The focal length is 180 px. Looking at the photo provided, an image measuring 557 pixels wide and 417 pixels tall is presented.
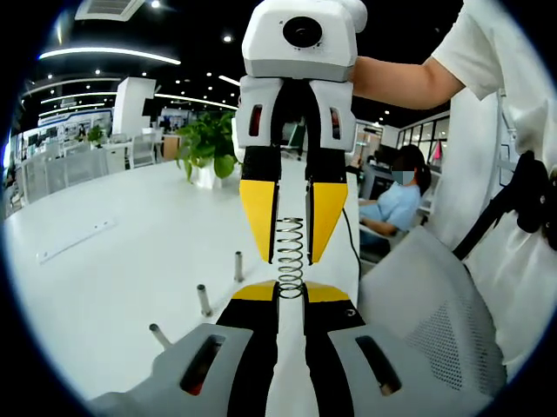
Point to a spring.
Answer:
(291, 248)

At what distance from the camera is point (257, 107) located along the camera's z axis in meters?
0.11

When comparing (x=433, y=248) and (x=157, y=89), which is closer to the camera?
(x=433, y=248)

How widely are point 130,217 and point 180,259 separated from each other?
25.1cm

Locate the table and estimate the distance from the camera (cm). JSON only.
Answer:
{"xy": [131, 260], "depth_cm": 25.1}

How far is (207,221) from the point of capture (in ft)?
1.48

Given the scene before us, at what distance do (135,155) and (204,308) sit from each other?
308.1cm

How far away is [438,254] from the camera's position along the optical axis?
0.622 ft

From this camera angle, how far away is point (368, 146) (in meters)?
5.19

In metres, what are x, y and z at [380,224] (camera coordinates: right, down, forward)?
(0.522, 0.113, 0.910)

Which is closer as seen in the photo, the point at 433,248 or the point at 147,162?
the point at 433,248

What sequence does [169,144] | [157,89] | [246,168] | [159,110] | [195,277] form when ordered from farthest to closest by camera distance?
[157,89] > [169,144] > [159,110] > [195,277] > [246,168]

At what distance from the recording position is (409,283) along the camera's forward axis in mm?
212

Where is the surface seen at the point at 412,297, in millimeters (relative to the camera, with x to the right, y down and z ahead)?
(182, 134, 191)

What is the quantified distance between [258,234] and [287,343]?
19.1 cm

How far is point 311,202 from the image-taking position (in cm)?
10.2

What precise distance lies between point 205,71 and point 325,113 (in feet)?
18.70

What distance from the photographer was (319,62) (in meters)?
0.09

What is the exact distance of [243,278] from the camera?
298mm
